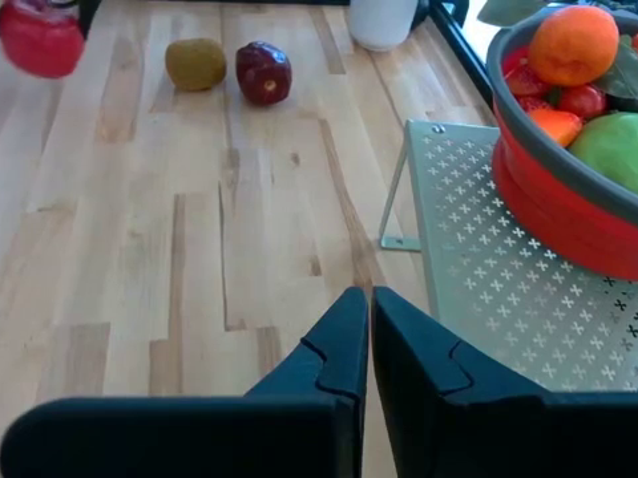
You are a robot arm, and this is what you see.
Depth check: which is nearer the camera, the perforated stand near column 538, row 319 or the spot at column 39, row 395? perforated stand near column 538, row 319
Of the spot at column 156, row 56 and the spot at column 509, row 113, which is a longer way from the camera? spot at column 156, row 56
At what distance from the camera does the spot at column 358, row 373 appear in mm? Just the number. 65
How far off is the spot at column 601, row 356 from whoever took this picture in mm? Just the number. 211
